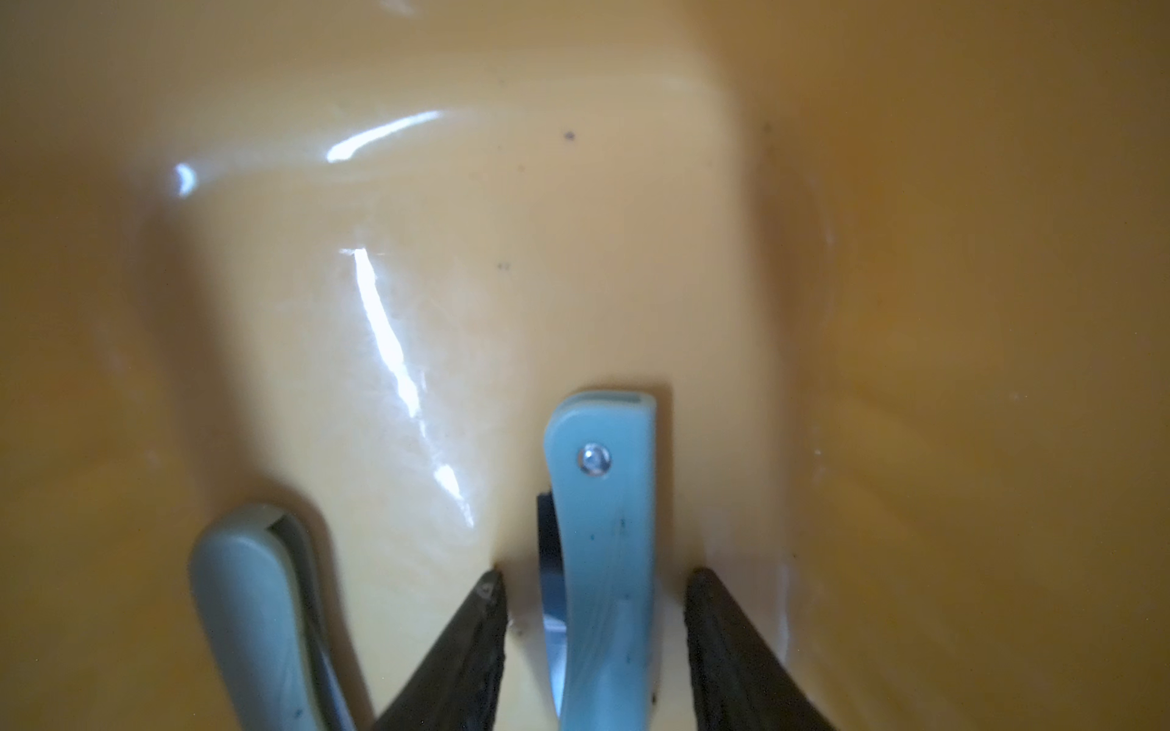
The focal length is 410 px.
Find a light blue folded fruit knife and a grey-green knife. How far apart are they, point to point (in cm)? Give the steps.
Light blue folded fruit knife: at (605, 538), depth ≈ 8.1 cm
Grey-green knife: at (246, 620), depth ≈ 8.8 cm
Gap in the image plane ≈ 7.9 cm
Depth gap = 8.8 - 8.1 = 0.7 cm
Straight-line distance = √(gap in the image plane² + depth gap²) = √(7.9² + 0.7²) = 7.9 cm
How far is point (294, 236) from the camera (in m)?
0.08
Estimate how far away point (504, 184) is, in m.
0.08
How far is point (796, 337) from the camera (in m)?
0.09
